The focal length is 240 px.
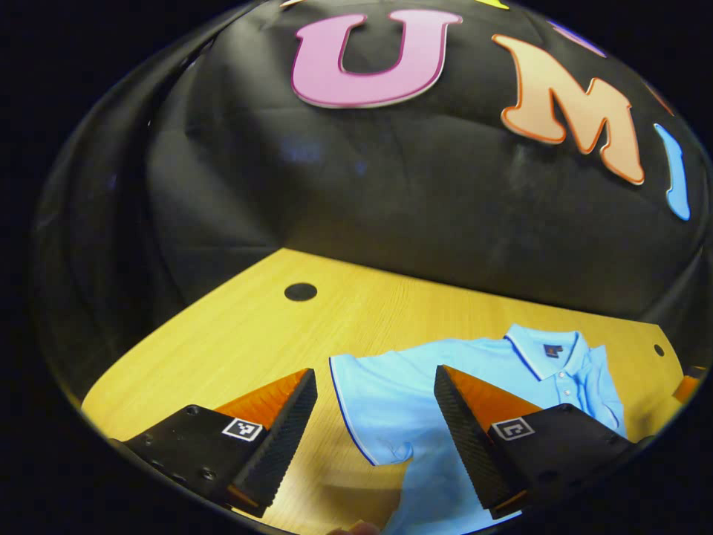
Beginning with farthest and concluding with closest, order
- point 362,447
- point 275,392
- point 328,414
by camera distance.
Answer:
point 328,414
point 362,447
point 275,392

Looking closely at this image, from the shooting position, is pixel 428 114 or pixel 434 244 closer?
pixel 428 114

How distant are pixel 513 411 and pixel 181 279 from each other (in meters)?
0.733

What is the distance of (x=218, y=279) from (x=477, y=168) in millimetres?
610

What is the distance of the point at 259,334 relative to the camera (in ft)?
0.875

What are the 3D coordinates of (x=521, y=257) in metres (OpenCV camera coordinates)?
(0.279, -0.021, 0.332)

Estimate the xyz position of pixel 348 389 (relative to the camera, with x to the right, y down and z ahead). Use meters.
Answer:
(-0.010, 0.136, 0.206)

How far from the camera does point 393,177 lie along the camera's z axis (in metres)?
0.340

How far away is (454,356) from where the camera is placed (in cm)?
24.6

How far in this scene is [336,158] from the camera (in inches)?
13.81

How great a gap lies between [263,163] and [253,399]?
0.441m

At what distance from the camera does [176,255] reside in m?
0.503

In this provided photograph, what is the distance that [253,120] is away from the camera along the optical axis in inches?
13.61

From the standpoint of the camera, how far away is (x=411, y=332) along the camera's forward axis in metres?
0.287

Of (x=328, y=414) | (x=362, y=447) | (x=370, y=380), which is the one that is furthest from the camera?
(x=370, y=380)

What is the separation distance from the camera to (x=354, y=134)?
12.55 inches

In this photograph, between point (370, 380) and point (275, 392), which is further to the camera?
point (370, 380)

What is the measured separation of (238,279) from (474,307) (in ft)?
1.291

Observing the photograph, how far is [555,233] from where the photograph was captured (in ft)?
0.943

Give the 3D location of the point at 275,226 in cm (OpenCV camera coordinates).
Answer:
(-16.6, -9.5, 46.1)

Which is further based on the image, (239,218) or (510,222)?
(239,218)

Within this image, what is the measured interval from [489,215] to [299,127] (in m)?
0.358

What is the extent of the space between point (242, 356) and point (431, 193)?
1.179ft
